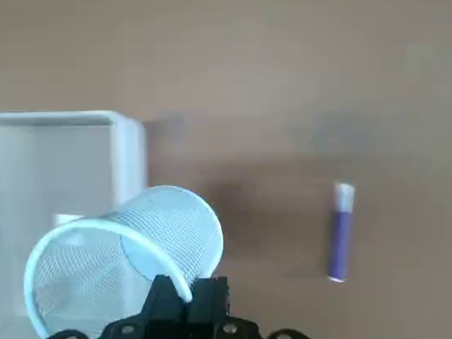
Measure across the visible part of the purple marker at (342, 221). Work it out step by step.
Real size ≈ 13.5 cm
Edge pixels: (338, 282), (345, 183)
Size in the image = sqrt((345 - 338)^2 + (282 - 183)^2) = 99 px
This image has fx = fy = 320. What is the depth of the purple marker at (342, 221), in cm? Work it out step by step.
Distance from the camera = focal length * real size / size in the image = 320 * 13.5 / 99 = 43.6 cm
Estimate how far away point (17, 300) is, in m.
0.49
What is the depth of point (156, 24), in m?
0.39
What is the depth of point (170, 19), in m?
0.38
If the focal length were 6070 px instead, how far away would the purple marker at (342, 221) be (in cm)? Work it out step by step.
Distance from the camera = focal length * real size / size in the image = 6070 * 13.5 / 99 = 827.7 cm
